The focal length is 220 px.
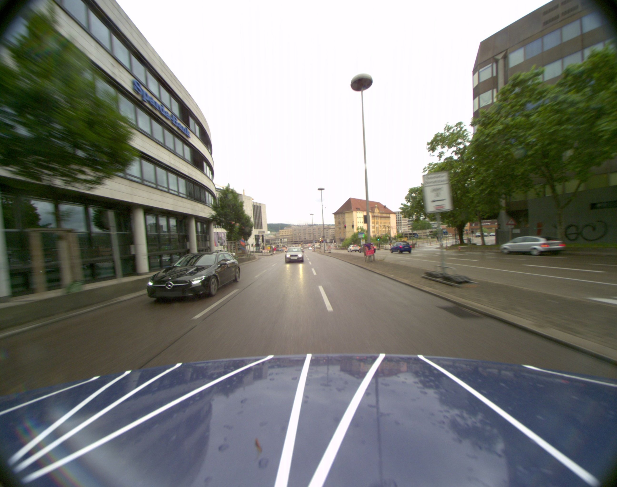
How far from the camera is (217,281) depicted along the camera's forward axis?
732 cm

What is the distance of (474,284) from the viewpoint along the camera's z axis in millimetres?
6597

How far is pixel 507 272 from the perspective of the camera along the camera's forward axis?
951 centimetres

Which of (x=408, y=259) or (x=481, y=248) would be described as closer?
(x=408, y=259)

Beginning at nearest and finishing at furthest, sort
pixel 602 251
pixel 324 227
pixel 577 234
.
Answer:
pixel 602 251 < pixel 577 234 < pixel 324 227

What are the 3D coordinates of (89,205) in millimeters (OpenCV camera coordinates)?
(-12596, -2317, 12373)

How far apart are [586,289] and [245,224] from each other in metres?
30.3

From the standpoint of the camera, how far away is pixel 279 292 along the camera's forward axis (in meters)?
7.78

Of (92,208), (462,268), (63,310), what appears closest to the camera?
(63,310)

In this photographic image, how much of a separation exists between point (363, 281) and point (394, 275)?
5.02ft

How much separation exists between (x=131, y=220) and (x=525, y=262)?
25909mm

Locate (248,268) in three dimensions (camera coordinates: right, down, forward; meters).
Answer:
(-4.59, 1.73, 16.34)

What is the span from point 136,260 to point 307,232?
195ft

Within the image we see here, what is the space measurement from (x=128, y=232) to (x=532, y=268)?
2531 cm

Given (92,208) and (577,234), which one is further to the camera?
(577,234)

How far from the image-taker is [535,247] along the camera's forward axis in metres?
16.6

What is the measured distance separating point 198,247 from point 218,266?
20.3 m

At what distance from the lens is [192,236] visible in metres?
22.7

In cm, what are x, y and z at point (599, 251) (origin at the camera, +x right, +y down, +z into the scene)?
(2027, 39, 1517)

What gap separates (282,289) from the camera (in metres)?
8.24

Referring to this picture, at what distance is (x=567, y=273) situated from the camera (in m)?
8.85

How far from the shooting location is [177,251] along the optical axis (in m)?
20.8

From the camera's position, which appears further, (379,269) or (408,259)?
(408,259)
